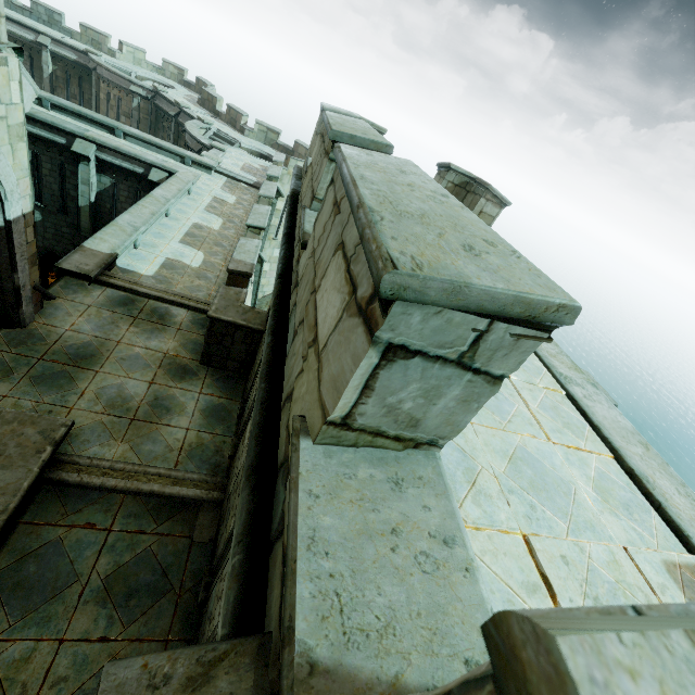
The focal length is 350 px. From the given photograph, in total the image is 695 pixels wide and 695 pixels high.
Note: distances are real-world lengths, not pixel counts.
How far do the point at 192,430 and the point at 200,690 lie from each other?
21.3ft

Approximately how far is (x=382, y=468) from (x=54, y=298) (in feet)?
32.0

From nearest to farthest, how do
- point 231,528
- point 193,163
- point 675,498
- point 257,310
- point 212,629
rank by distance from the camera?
1. point 675,498
2. point 212,629
3. point 231,528
4. point 257,310
5. point 193,163

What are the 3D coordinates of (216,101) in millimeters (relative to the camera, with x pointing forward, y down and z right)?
(30359, -21489, -11432)

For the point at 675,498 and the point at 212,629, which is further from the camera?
the point at 212,629

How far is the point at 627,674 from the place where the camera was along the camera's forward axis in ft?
1.04

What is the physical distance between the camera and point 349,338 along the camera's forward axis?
48.7 inches

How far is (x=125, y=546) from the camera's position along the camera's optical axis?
5.17 metres

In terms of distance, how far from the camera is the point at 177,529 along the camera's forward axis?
561 cm

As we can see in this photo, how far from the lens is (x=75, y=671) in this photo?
13.4ft

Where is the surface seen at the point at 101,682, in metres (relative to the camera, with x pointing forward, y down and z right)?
(1.13, 1.09, -0.80)

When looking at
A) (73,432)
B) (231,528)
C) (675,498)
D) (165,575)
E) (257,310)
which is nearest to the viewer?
(675,498)

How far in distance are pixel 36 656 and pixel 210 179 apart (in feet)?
65.8

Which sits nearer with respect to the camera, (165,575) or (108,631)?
(108,631)

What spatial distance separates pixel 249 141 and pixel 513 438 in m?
32.7

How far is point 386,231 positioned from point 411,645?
4.05 feet

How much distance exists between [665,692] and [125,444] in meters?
7.42

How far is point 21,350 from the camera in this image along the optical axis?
678cm

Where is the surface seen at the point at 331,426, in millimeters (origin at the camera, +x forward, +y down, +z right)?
(1344, 304, -61)

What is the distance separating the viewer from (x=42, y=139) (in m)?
15.5

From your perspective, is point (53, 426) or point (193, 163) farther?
point (193, 163)

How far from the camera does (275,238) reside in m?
27.0

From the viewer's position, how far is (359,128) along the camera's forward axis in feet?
13.0
